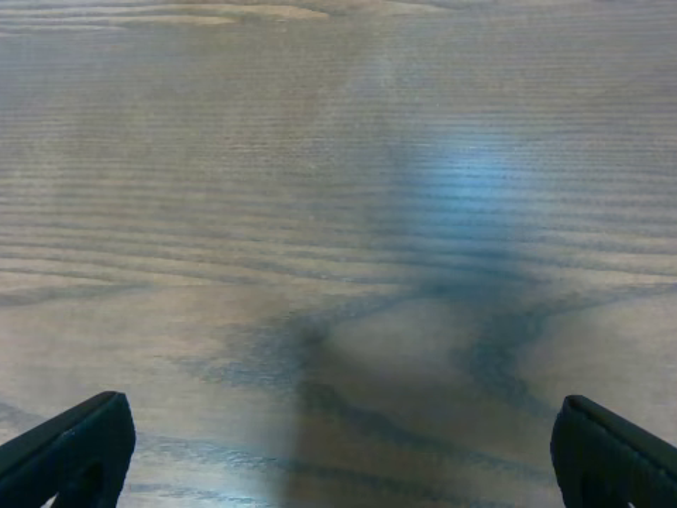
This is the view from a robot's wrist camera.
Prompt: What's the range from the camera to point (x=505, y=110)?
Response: 24.4 centimeters

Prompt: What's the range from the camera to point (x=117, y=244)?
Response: 23.4 centimeters

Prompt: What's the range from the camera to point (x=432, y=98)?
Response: 25.3 centimeters

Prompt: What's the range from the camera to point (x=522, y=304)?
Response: 20.1 centimeters

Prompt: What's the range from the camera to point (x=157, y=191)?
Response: 24.5 centimeters

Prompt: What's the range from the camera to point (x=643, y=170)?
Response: 22.2 centimeters

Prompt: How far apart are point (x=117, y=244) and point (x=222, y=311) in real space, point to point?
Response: 7.0 centimeters

